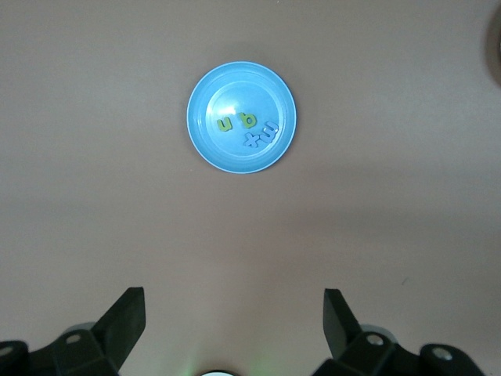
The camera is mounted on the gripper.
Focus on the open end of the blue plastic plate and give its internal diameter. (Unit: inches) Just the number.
7
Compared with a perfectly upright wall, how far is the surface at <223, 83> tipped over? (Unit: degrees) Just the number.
74
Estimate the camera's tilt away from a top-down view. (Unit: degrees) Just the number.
11
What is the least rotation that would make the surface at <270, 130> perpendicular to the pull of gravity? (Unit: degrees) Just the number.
6
